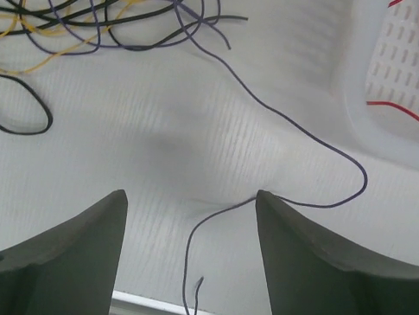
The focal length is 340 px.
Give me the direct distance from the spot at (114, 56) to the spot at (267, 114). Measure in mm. 136 mm
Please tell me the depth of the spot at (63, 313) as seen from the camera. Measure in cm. 7.8 cm
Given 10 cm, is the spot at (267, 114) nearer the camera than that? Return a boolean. false
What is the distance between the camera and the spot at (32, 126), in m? 0.270 m
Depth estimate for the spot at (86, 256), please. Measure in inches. 3.7 in
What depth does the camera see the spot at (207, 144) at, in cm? 28.9 cm
